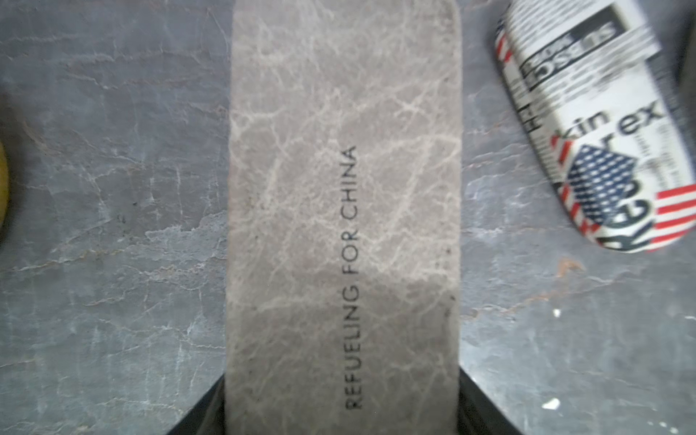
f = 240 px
1. Measure how much further back the surface at (486, 129) is relative to the grey marbled eyeglass case at (343, 189). Use a full sentence.
The surface at (486, 129) is more remote from the camera than the grey marbled eyeglass case at (343, 189) by 9.4 cm.
2. Can you tell how far the printed case at (599, 135) is from the camera? Use a full sentence.
The camera sees the printed case at (599, 135) at a depth of 13.6 cm.
3. Tell me how far into the scene the surface at (611, 401) sits, measured from the camera. Use a full sentence.
The distance between the lens and the surface at (611, 401) is 15.8 cm.
4. the depth at the surface at (527, 78)? Use a full sentence.
Along the camera's viewing axis, the surface at (527, 78) is 14.7 cm out.
5. What is the distance between the camera and the surface at (386, 59)? Tell me briefly.
The depth of the surface at (386, 59) is 6.8 cm.
6. Say which is nearer to the lens: the surface at (444, 340) or the surface at (148, 145). Use a full sentence.
Between the surface at (444, 340) and the surface at (148, 145), the lens is nearest to the surface at (444, 340).
7. What's the depth to the surface at (614, 231)? Use a full sentence.
Measured from the camera, the surface at (614, 231) is 14.0 cm away.
8. Using depth, how far is the printed case at (599, 135) from the grey marbled eyeglass case at (343, 189)? Use a full sentence.
The real-world distance between the printed case at (599, 135) and the grey marbled eyeglass case at (343, 189) is approximately 16.3 cm.
